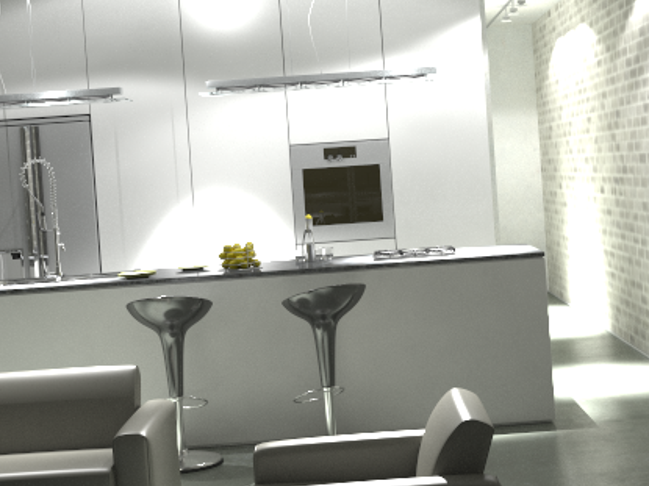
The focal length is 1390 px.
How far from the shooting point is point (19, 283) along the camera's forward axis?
873 centimetres

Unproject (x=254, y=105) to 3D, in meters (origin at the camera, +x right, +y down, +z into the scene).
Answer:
(-0.49, -0.97, 9.74)

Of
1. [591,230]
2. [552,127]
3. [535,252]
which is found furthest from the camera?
[552,127]

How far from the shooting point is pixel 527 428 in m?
7.79

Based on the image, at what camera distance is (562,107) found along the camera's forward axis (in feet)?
44.1

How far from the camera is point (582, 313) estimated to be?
512 inches

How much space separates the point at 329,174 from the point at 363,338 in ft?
6.97

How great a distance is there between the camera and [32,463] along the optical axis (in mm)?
5753

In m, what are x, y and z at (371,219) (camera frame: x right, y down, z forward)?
(0.33, -0.17, 9.76)

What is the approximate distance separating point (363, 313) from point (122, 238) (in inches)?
101

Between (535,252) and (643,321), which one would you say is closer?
(535,252)

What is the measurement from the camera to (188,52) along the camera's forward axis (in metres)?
9.74

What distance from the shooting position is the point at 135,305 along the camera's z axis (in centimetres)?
733

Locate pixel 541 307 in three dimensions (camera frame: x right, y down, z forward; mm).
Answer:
(1240, 365, 7868)

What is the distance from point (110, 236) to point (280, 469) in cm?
499

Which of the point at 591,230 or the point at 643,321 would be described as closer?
the point at 643,321

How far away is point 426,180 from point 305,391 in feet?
7.76

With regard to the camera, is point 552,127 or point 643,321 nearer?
point 643,321

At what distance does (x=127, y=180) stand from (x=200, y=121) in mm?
661

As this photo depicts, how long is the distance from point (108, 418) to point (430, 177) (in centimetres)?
411

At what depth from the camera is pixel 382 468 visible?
16.7ft

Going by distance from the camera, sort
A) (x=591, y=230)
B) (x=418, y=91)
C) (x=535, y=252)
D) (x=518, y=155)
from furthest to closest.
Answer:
1. (x=518, y=155)
2. (x=591, y=230)
3. (x=418, y=91)
4. (x=535, y=252)

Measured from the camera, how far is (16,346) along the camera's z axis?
7957 millimetres
